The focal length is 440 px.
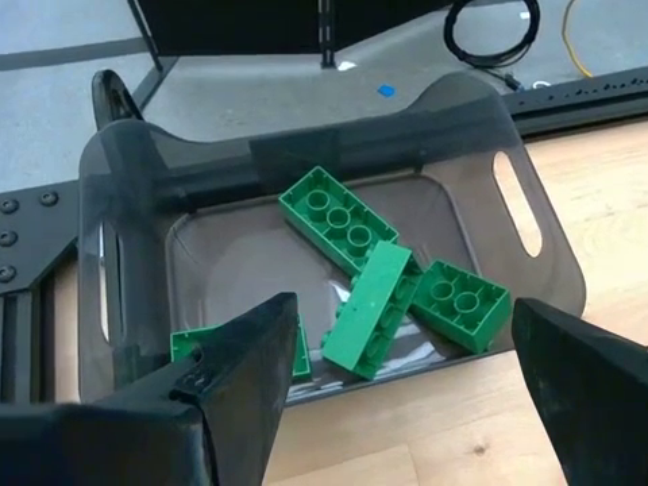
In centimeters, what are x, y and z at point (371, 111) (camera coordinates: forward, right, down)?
(133.2, 14.9, -40.2)

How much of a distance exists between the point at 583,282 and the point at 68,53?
167.2 cm

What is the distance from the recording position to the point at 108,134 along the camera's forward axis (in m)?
0.203

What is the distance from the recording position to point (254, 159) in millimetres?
249

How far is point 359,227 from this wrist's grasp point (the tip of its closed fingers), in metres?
0.138

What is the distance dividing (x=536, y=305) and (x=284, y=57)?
1479 millimetres

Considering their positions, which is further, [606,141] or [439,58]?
[439,58]

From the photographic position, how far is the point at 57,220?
25.2 cm

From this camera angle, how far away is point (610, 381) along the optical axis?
0.212ft

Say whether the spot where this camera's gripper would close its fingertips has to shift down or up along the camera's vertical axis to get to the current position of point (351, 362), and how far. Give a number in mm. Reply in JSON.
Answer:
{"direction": "down", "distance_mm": 35}

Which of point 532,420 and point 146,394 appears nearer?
point 146,394

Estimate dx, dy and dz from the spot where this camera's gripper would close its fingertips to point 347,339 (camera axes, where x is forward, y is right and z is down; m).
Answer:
(0.099, -0.010, 0.025)

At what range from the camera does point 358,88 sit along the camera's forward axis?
1373mm

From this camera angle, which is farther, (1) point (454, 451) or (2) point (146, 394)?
(1) point (454, 451)

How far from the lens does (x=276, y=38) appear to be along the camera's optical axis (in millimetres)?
1355

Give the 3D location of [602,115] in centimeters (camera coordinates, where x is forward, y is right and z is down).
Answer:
(29.2, 19.8, -9.1)

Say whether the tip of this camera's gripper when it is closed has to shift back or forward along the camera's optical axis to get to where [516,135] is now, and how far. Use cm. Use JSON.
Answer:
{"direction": "forward", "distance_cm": 9.3}

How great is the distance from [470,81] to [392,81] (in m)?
1.255

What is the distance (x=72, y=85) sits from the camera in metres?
1.388

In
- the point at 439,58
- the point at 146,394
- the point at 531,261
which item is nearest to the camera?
the point at 146,394

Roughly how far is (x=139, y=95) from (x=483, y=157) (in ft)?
4.461

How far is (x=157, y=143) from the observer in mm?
224

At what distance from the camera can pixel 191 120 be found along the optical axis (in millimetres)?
1338

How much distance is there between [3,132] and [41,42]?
0.350m

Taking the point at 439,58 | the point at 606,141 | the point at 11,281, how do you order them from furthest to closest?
the point at 439,58 > the point at 606,141 > the point at 11,281

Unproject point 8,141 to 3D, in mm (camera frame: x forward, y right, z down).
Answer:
(1309, -874, -285)

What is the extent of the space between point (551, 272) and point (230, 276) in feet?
0.567
